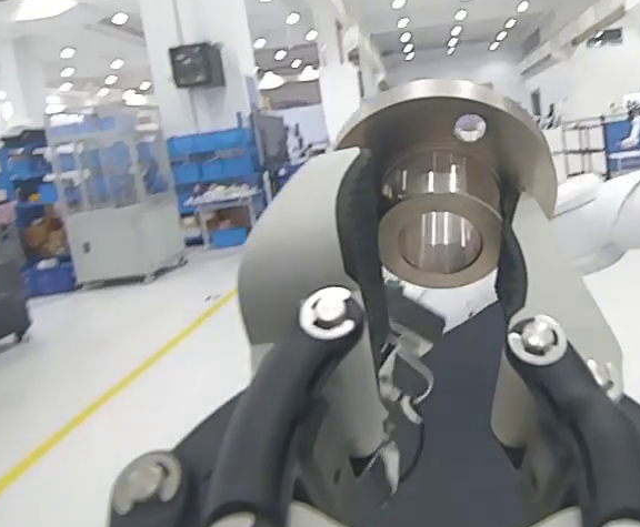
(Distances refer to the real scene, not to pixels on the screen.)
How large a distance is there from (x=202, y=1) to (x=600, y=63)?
208.35 inches

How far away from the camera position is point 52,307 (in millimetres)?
6169

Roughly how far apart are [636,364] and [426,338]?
246.4 centimetres

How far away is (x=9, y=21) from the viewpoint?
784.5 cm

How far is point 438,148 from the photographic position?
4.73 inches

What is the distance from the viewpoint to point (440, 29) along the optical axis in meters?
7.620

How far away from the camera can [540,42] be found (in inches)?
281.02

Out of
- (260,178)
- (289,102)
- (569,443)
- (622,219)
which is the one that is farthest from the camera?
(289,102)

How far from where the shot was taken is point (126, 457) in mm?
2711

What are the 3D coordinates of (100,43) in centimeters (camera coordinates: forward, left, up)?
(788.3, 309.9, 310.9)

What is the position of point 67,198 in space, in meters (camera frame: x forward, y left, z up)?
(6.692, 2.881, 0.770)

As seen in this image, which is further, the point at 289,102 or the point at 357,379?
the point at 289,102

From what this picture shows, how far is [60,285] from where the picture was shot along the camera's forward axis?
694.5cm

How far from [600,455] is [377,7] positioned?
8.726 metres

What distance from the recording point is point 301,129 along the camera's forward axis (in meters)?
8.107

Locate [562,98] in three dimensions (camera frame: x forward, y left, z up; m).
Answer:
(6.732, -3.318, 2.277)

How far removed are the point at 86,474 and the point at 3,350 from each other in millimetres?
2773

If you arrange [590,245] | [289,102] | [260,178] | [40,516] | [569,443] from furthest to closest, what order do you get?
[289,102] → [260,178] → [40,516] → [590,245] → [569,443]

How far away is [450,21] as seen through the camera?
756.4cm

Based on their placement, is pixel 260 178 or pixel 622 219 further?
pixel 260 178

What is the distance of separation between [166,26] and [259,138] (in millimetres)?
1681

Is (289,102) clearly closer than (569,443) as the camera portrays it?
No

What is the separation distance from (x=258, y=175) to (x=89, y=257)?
2148 mm
